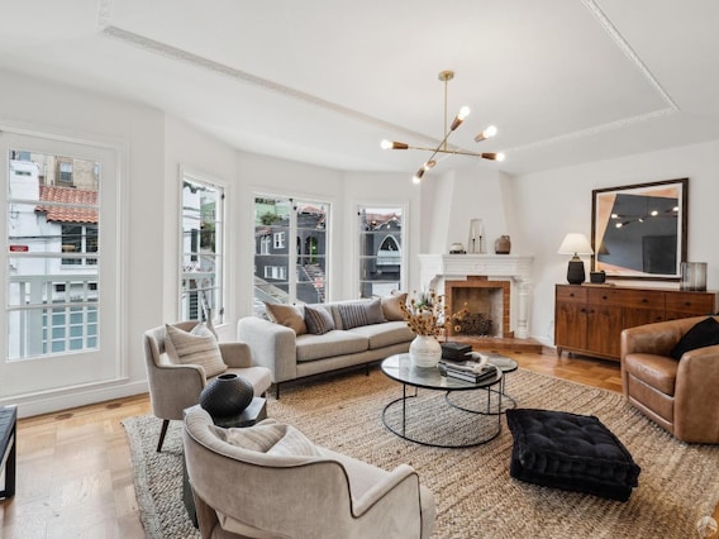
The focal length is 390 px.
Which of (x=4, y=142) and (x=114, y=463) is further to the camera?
(x=4, y=142)

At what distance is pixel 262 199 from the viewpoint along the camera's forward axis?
5420 mm

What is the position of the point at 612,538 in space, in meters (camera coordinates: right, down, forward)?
(1.17, 1.24, 1.73)

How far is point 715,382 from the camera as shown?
2.52 meters

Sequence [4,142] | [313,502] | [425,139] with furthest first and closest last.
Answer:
[425,139]
[4,142]
[313,502]

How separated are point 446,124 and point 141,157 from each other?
9.38 feet

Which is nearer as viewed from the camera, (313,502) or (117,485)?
(313,502)

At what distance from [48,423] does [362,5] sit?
3.67 m

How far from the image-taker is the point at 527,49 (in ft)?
8.08

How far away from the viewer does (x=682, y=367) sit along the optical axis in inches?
102

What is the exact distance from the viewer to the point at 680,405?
2585mm

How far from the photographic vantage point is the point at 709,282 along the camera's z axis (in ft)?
13.3

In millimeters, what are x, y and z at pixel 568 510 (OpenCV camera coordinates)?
(1076, 1236, 1933)

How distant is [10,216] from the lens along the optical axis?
10.3ft

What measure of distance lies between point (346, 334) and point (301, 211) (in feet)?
7.80

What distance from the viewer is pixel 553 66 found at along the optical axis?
8.71ft

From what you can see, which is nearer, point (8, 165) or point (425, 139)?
point (8, 165)

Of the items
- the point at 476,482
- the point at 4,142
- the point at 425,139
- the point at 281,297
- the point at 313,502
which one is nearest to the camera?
the point at 313,502

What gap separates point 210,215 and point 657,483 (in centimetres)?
474

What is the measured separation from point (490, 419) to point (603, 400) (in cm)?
121

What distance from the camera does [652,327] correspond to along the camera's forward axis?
3305 millimetres

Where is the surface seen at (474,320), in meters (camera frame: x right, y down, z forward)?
(1.76, 0.78, 5.85)

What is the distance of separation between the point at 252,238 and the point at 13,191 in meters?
2.44
